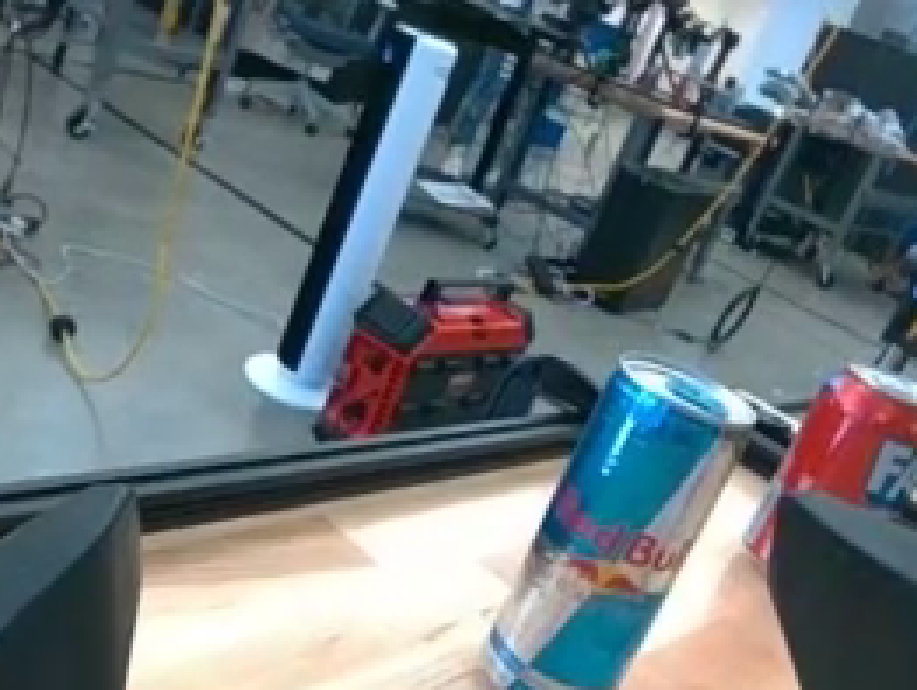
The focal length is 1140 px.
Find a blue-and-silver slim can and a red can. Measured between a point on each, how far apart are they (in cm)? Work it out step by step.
Blue-and-silver slim can: at (670, 429), depth ≈ 37.9 cm
Red can: at (862, 429), depth ≈ 51.4 cm
Difference across the image ≈ 12.6 cm
Depth difference = 51.4 - 37.9 = 13.5 cm
Distance = √(difference across the image² + depth difference²) = √(12.6² + 13.5²) = 18.5 cm
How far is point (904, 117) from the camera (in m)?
4.66
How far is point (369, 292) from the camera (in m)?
2.62
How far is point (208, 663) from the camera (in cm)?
38.7
